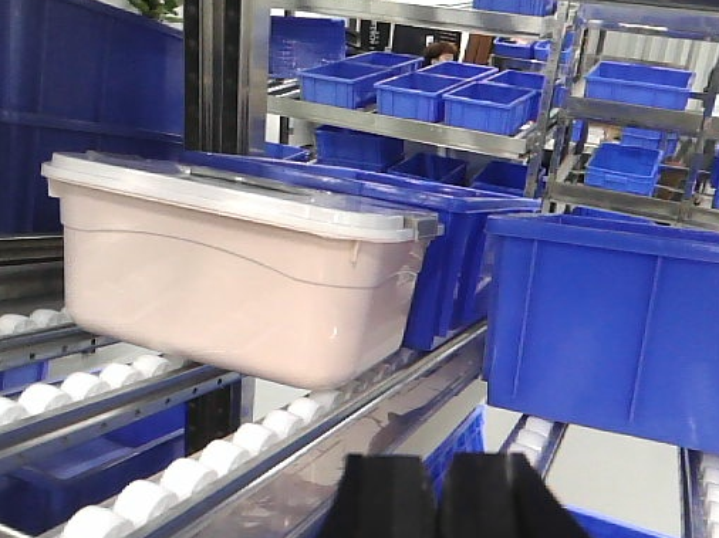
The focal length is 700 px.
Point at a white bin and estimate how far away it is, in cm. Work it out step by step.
Location: (239, 284)
Endpoints: (64, 242), (410, 307)
Apparent size = √((410 - 64)² + (307 - 242)²) = 352 px
True size ≈ 30.1 cm
Distance from the camera = focal length · true size / apparent size = 700 · 30.1 / 352 = 59.9 cm
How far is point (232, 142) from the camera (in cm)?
88.7
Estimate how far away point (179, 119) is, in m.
0.96
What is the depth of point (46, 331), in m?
0.62
